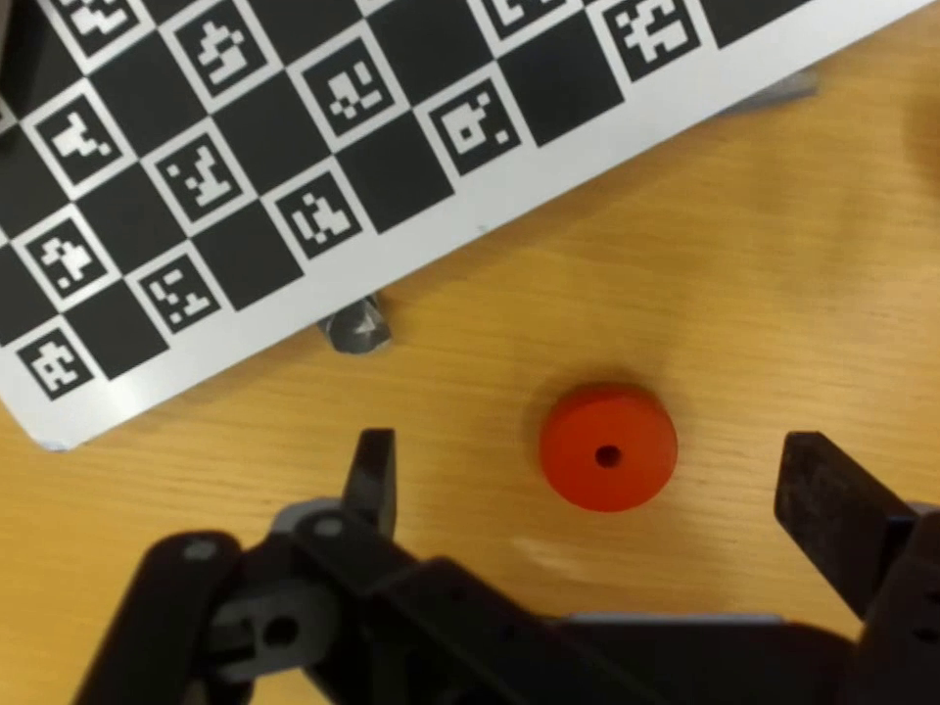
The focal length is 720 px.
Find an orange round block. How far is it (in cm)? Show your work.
Location: (610, 437)
Edge pixels: (540, 448), (677, 448)
Size in the image = 677 - 540 = 137 px
Actual size: about 3.6 cm
Depth = focal length * actual size / size in the image = 720 * 3.6 / 137 = 18.9 cm
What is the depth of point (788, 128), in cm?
16.8
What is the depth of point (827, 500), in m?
0.138
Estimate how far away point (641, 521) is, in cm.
21.3
